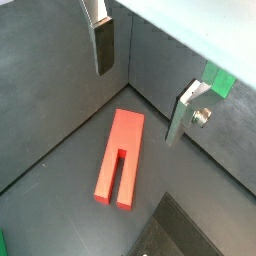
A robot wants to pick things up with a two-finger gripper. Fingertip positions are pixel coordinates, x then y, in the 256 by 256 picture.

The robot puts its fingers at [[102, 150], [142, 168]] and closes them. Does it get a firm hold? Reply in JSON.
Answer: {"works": true}

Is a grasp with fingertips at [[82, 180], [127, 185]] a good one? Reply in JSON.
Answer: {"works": false, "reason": "finger_hits_object"}

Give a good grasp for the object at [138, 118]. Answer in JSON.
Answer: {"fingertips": [[102, 150], [143, 162]]}

